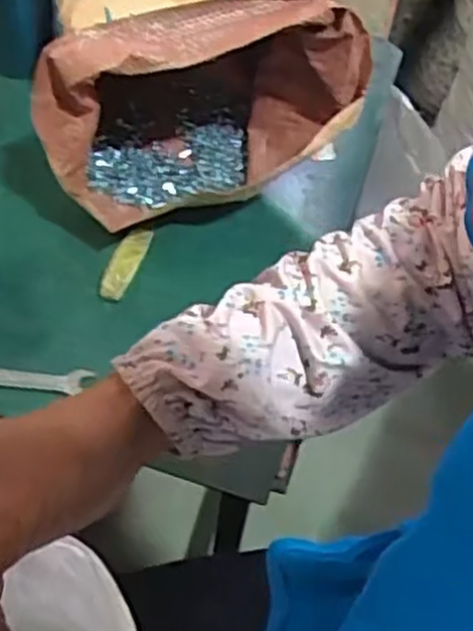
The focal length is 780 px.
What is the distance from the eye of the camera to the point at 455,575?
0.25 m

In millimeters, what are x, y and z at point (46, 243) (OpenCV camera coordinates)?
(-165, -62, 679)

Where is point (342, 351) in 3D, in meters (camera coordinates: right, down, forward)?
(0.048, 0.016, 0.357)

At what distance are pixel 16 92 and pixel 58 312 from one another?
24.7cm

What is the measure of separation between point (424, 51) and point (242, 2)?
1673 mm

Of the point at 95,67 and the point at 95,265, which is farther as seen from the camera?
the point at 95,265

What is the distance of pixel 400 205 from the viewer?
370 mm

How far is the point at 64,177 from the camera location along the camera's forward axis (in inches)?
25.50

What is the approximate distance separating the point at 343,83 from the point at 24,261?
12.24 inches

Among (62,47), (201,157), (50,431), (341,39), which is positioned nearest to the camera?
(50,431)

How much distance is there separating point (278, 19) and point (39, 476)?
0.42 meters

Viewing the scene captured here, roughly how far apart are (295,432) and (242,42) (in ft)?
1.12

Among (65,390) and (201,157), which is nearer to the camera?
(65,390)

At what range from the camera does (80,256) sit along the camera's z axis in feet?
2.26

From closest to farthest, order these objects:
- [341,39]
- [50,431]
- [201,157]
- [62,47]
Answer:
[50,431]
[62,47]
[341,39]
[201,157]

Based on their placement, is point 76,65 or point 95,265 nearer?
point 76,65

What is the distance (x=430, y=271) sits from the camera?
35.5 cm

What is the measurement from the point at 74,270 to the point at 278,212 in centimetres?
20.7

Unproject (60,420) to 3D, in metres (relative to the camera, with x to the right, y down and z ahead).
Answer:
(-0.069, 0.041, 0.312)

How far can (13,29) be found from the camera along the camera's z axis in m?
0.71

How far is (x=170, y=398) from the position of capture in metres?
0.34

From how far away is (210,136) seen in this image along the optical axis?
77.9cm

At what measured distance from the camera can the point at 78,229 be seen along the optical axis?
686mm
